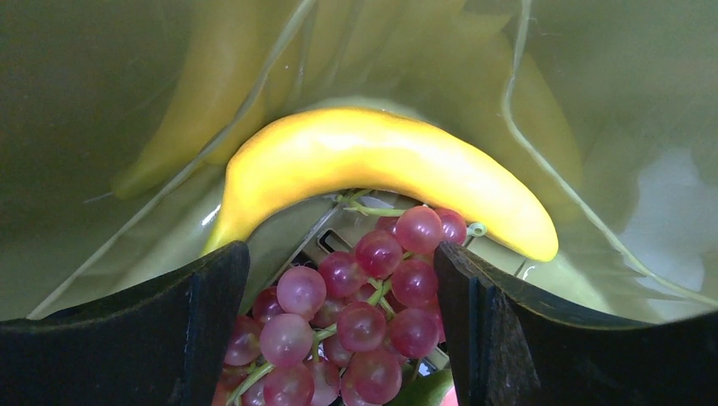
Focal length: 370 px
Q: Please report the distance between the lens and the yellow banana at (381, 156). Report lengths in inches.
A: 5.5 inches
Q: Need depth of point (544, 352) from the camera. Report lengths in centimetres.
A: 6.5 centimetres
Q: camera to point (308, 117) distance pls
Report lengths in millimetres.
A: 140 millimetres
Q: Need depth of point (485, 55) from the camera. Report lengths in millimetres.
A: 133 millimetres
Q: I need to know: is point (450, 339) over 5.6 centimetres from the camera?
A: yes
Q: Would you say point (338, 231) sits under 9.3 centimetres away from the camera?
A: no
